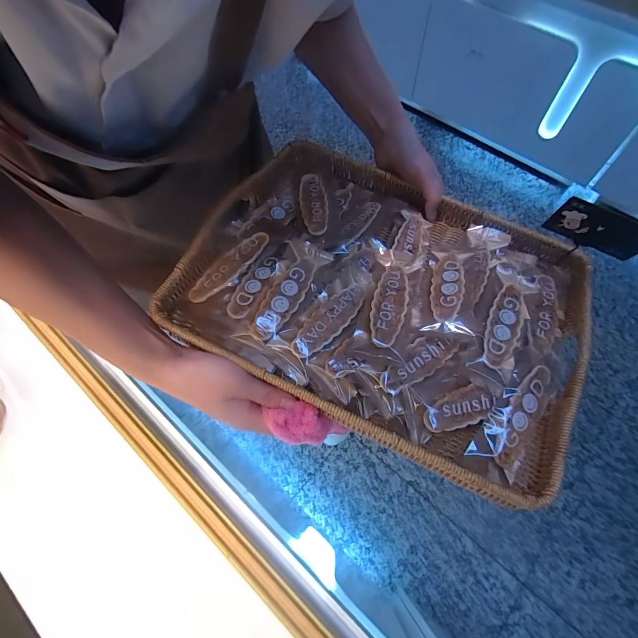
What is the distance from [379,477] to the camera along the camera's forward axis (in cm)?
100.7

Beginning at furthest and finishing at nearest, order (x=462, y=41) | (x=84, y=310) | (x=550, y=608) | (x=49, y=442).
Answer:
(x=462, y=41) > (x=550, y=608) > (x=49, y=442) > (x=84, y=310)

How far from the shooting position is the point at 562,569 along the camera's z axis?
2.891 feet

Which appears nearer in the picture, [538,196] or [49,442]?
[49,442]

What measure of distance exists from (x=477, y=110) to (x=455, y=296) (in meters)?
1.802

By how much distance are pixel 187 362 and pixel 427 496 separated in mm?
932

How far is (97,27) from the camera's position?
183mm

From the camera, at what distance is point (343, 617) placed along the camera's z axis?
0.403m

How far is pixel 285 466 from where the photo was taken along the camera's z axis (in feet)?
3.413

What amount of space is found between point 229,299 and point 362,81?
310 mm

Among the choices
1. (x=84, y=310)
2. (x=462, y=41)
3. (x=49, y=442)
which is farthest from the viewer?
(x=462, y=41)

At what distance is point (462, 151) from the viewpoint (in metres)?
1.764

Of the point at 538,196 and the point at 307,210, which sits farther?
the point at 538,196

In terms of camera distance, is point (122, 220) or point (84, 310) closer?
point (84, 310)

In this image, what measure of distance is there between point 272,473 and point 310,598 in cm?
66.1

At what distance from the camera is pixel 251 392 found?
0.309 meters

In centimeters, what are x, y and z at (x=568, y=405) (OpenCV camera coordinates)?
(22.2, 7.7, 28.5)

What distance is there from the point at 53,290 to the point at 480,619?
1.166m

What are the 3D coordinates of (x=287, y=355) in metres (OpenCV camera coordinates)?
(-0.028, 0.035, 0.321)

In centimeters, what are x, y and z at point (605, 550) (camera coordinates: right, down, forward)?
(81.9, 66.0, 89.8)

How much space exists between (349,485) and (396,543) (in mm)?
198

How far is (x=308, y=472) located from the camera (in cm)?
102.6

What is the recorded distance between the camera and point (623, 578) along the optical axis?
860 mm
